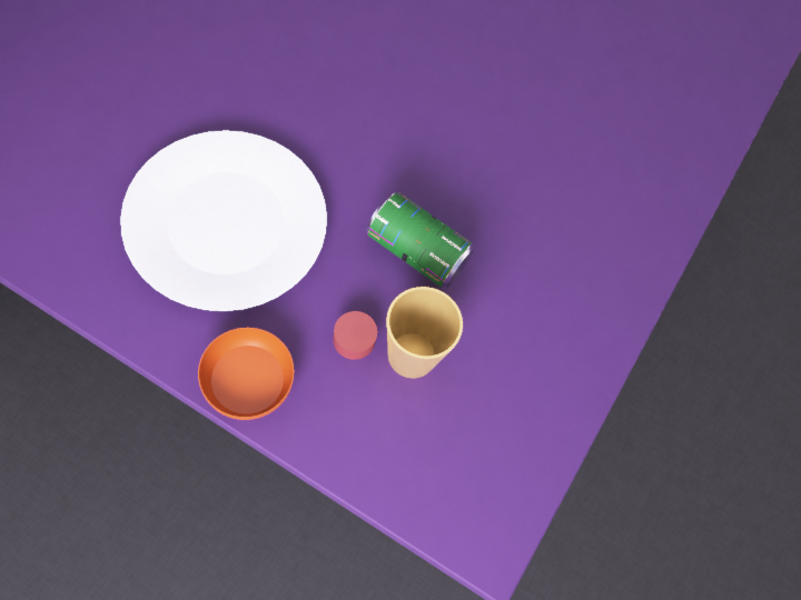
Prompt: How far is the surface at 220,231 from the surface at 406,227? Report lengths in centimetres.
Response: 23.3

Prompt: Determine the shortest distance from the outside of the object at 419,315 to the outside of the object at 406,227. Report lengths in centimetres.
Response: 5.2

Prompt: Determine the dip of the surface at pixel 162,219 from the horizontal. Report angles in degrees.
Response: 16

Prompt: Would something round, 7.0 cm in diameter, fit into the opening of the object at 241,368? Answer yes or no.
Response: yes

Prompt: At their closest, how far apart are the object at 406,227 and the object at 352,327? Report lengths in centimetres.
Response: 8.5

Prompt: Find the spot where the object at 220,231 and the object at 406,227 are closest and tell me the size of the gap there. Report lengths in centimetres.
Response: 5.1

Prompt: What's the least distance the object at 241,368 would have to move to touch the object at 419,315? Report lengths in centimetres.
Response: 11.0

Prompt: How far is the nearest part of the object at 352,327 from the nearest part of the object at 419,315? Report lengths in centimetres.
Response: 1.4

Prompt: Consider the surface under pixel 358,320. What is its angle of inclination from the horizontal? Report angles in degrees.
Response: 0

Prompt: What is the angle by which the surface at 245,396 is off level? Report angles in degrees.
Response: 0

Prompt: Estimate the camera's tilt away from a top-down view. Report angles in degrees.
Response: 23

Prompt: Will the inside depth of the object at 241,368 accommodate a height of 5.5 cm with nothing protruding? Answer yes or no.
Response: no

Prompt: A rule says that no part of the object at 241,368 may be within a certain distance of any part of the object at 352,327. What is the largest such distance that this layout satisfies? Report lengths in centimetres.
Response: 5.7

